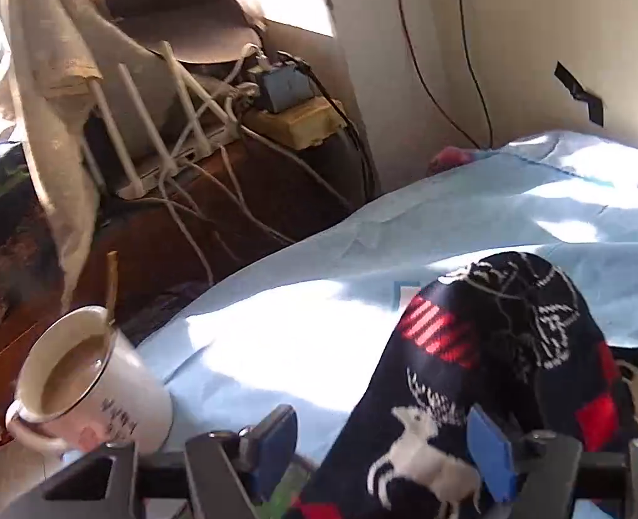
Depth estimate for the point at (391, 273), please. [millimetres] 332 millimetres
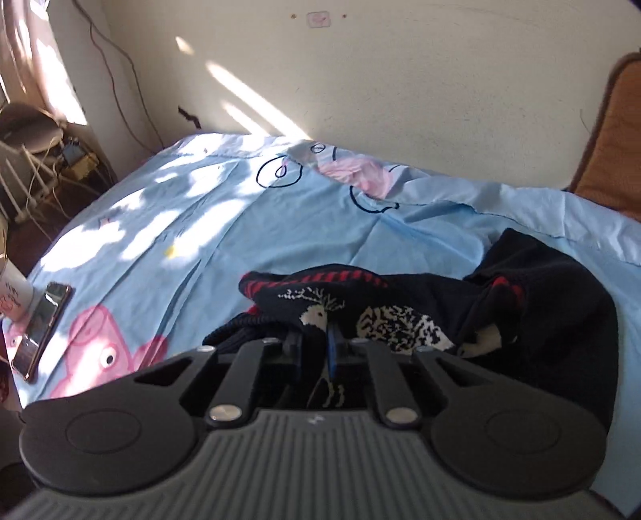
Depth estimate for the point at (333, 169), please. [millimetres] 378 millimetres
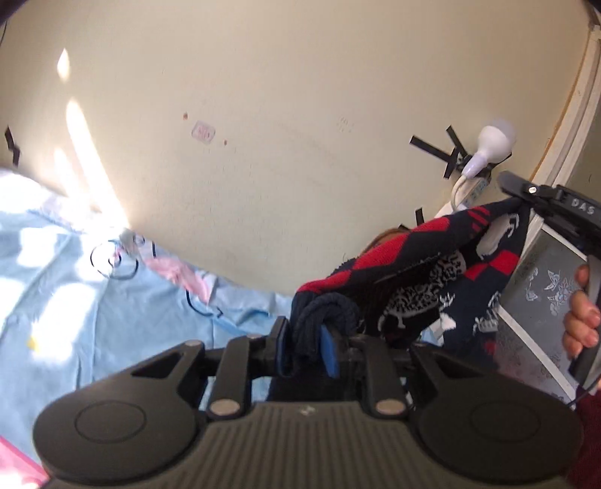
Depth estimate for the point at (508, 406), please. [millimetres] 49 millimetres
